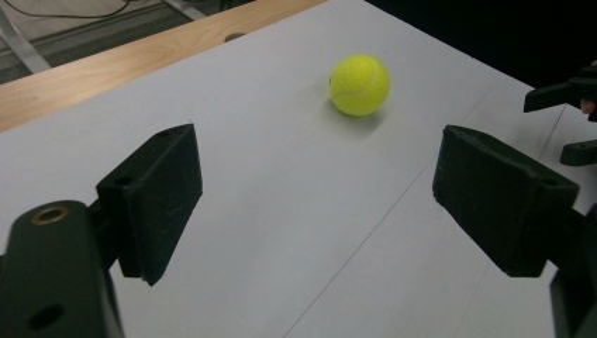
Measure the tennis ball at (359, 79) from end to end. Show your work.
Actual span ≈ 6.4 cm
Edge pixels: (359, 54), (359, 116)
Apparent span = 116 - 54 = 62 px
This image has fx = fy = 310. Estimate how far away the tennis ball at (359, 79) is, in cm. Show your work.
Depth = focal length * actual span / apparent span = 310 * 6.4 / 62 = 32.0 cm
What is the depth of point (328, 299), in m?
0.23
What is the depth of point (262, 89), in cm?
36.3
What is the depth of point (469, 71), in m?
0.46
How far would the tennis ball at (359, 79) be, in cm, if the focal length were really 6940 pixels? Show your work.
Depth = focal length * actual span / apparent span = 6940 * 6.4 / 62 = 716.4 cm
